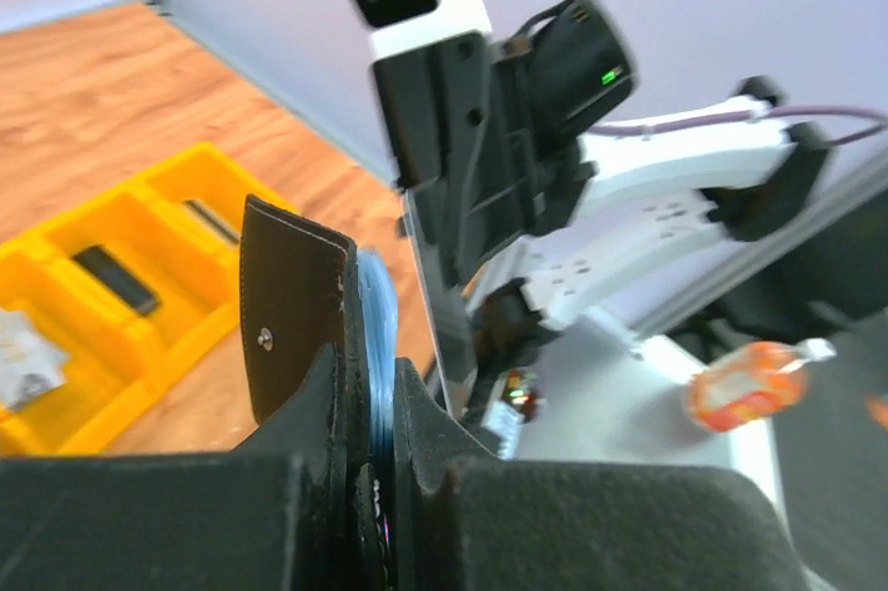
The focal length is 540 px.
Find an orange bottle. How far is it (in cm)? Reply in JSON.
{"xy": [751, 384], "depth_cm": 78.5}
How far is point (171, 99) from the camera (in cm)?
76.4
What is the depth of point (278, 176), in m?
0.770
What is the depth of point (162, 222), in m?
0.543
